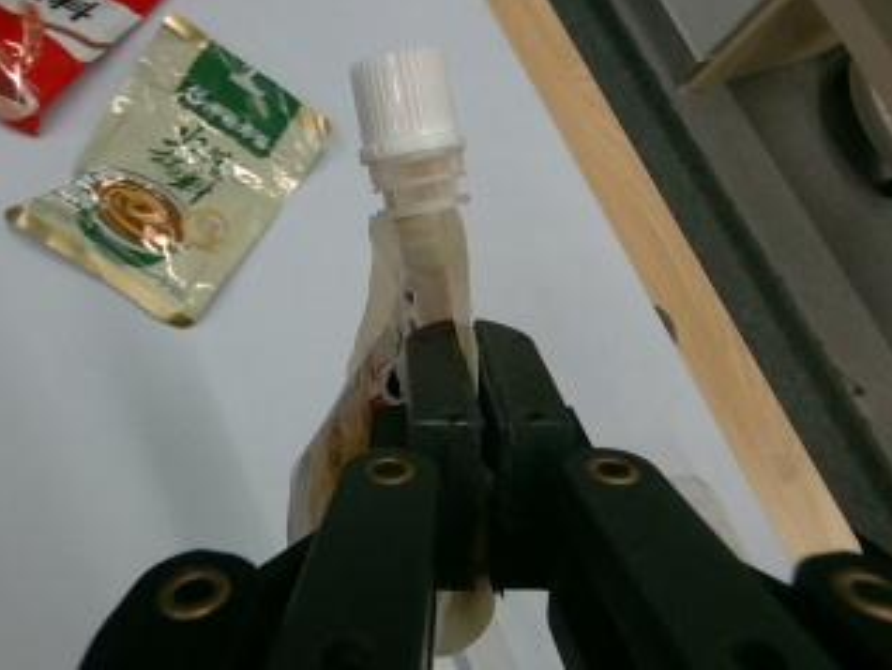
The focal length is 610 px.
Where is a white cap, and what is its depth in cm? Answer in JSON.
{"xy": [400, 77], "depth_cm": 9.6}
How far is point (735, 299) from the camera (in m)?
1.332
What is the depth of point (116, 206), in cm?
36.4
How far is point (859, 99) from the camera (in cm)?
153.8
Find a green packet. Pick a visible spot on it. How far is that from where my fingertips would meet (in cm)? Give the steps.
Where the fingertips would meet: at (457, 378), depth ≈ 11.2 cm
Green packet: at (206, 144), depth ≈ 40.7 cm
Forward = object depth − fingertip depth = 40.7 − 11.2 = 29.5 cm
Right of the fingertips ≈ -14.3 cm
Down from the fingertips ≈ -13.4 cm
Distance = √(forward² + right² + down²) = √(29.5² + (-14.3)² + (-13.4)²) = 35.4 cm
